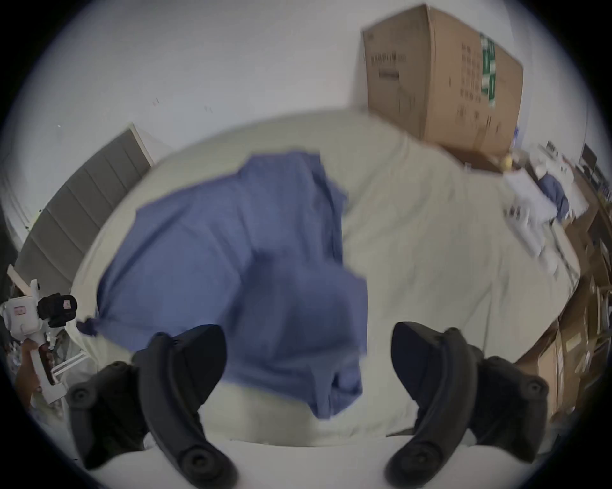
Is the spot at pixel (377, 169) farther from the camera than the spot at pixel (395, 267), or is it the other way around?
The spot at pixel (377, 169).

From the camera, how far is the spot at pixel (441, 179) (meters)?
About 0.326 m.

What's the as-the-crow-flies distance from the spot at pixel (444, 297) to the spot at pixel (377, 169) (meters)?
About 0.295 m.

